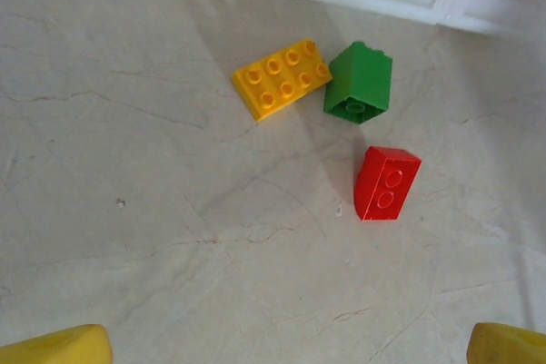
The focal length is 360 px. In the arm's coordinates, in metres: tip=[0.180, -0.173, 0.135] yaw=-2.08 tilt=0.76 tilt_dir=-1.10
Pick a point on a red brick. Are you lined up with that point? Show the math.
Red brick: pixel (386, 182)
Going straight down, the gripper lands at: (187, 303)
Gap right in the picture ~ 0.122 m
Gap up in the picture ~ 0.075 m
Picture right, in the arm's axes = (cos(yaw), sin(yaw)) = (cos(-2.08), sin(-2.08)) = (-0.487, -0.873)
Picture up, in the arm's axes = (-sin(yaw), cos(yaw)) = (0.873, -0.487)
Move = gap right * picture right + gap up * picture up = 0.122 * (-0.487, -0.873) + 0.075 * (0.873, -0.487) = (0.006, -0.143) m
Target = tip + move = (0.180, -0.173) + (0.006, -0.143) = (0.186, -0.316) m
Length of the move = sqrt(0.006**2 + (-0.143)**2) = 0.143 m
Lined up (within 0.02 m)? 0.143 >= 0.02, so no
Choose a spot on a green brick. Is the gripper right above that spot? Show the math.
Green brick: pixel (359, 80)
Going straight down, the gripper lands at: (187, 303)
Gap right in the picture ~ 0.094 m
Gap up in the picture ~ 0.136 m
Picture right, in the arm's axes = (cos(yaw), sin(yaw)) = (cos(-2.08), sin(-2.08)) = (-0.487, -0.873)
Picture up, in the arm's axes = (-sin(yaw), cos(yaw)) = (0.873, -0.487)
Move = gap right * picture right + gap up * picture up = 0.094 * (-0.487, -0.873) + 0.136 * (0.873, -0.487) = (0.073, -0.148) m
Target = tip + move = (0.180, -0.173) + (0.073, -0.148) = (0.253, -0.321) m
Length of the move = sqrt(0.073**2 + (-0.148)**2) = 0.165 m
Lined up (within 0.02 m)? 0.165 >= 0.02, so no
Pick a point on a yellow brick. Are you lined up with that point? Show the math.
Yellow brick: pixel (282, 78)
Going straight down, the gripper lands at: (187, 303)
Gap right in the picture ~ 0.051 m
Gap up in the picture ~ 0.138 m
Picture right, in the arm's axes = (cos(yaw), sin(yaw)) = (cos(-2.08), sin(-2.08)) = (-0.487, -0.873)
Picture up, in the arm's axes = (-sin(yaw), cos(yaw)) = (0.873, -0.487)
Move = gap right * picture right + gap up * picture up = 0.051 * (-0.487, -0.873) + 0.138 * (0.873, -0.487) = (0.096, -0.112) m
Target = tip + move = (0.180, -0.173) + (0.096, -0.112) = (0.276, -0.285) m
Length of the move = sqrt(0.096**2 + (-0.112)**2) = 0.148 m
Lined up (within 0.02 m)? 0.148 >= 0.02, so no
